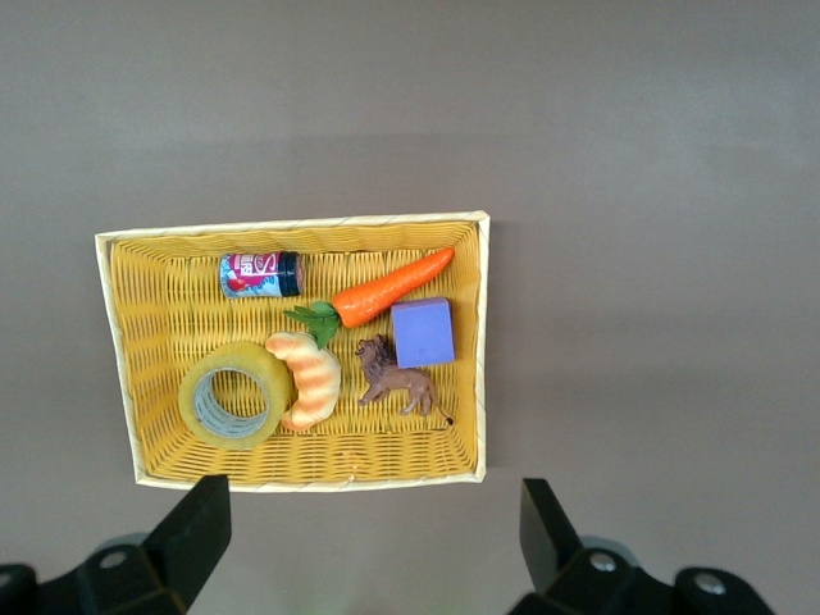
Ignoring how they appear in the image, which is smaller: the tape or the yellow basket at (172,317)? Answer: The tape.
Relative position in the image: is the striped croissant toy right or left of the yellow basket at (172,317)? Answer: Right.
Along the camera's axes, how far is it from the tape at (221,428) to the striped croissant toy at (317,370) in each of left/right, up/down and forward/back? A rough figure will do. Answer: Right 11 centimeters, up 7 centimeters, back 1 centimeter.
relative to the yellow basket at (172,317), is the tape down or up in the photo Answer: Down.
